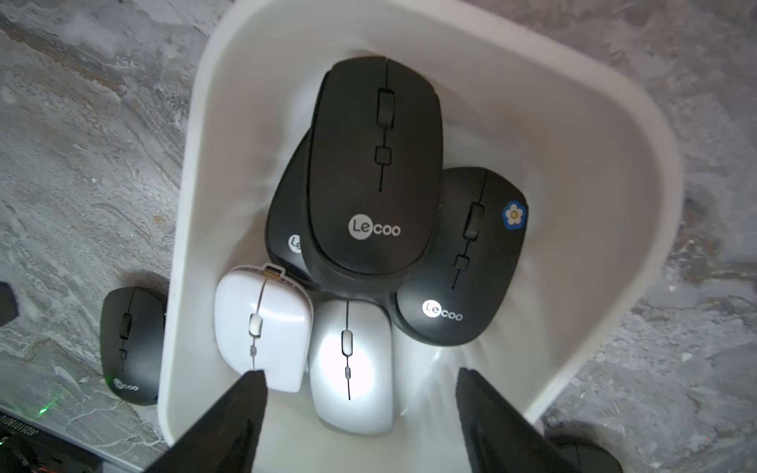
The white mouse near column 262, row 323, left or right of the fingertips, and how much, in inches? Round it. 2in left
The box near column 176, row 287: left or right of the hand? left
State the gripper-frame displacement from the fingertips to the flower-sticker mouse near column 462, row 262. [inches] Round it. 2in right; 1in up; 2in forward
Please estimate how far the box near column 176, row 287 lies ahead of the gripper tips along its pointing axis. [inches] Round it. 1in
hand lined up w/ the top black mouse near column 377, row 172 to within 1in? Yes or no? no
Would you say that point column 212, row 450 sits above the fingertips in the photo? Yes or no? no
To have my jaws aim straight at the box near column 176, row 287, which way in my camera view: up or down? up
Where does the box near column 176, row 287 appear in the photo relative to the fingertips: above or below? above
